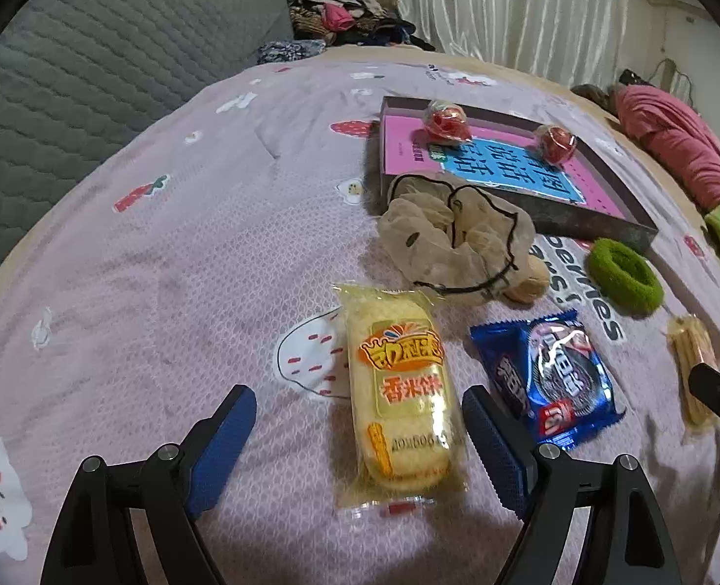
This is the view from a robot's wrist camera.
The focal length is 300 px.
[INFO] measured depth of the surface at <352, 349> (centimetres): 12
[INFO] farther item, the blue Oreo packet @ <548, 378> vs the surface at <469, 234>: surface at <469, 234>
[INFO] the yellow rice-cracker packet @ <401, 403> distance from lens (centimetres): 11
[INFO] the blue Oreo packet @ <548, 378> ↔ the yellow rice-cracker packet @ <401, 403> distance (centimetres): 7
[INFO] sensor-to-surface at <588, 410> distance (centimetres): 11
